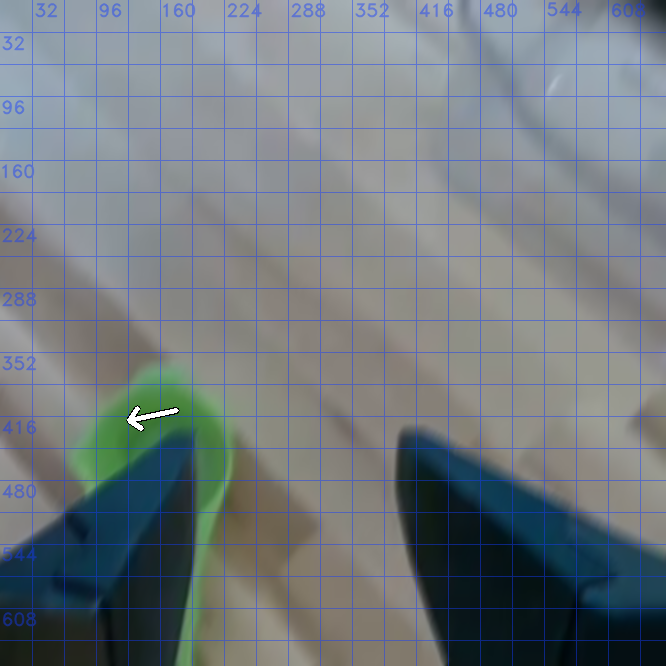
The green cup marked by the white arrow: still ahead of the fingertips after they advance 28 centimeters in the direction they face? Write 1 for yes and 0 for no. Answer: 0
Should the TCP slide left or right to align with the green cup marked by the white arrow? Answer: left
